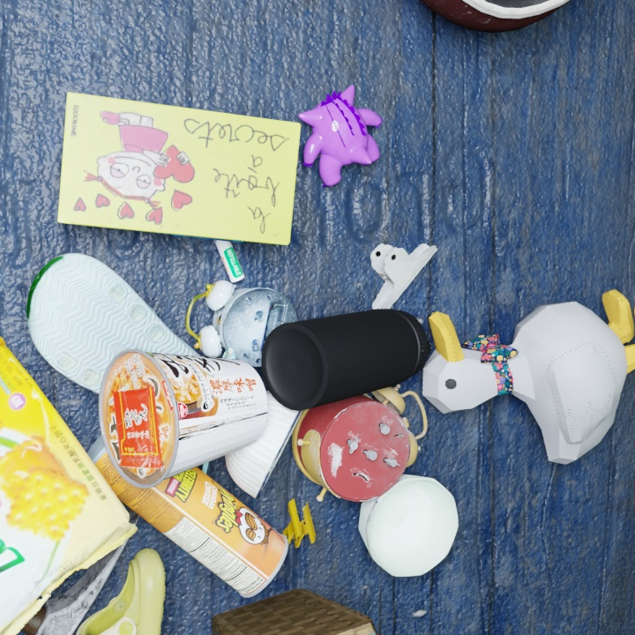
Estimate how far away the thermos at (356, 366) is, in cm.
84.7
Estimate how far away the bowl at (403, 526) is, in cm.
93.5
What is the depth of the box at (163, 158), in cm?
77.7
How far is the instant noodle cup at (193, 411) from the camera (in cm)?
75.4
